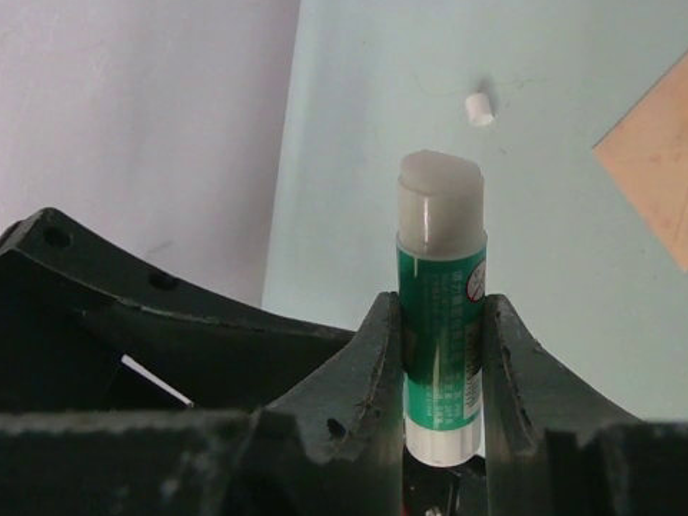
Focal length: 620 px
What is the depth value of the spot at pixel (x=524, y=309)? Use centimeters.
The spot at pixel (x=524, y=309) appears at a camera distance of 47cm.
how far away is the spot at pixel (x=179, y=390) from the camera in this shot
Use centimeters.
By my estimate, the spot at pixel (x=179, y=390) is 21cm from the camera.
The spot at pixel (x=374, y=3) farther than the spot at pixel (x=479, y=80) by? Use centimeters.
The depth of the spot at pixel (x=374, y=3) exceeds that of the spot at pixel (x=479, y=80) by 13cm.
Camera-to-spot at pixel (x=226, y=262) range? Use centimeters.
The camera depth at the spot at pixel (x=226, y=262) is 82cm.
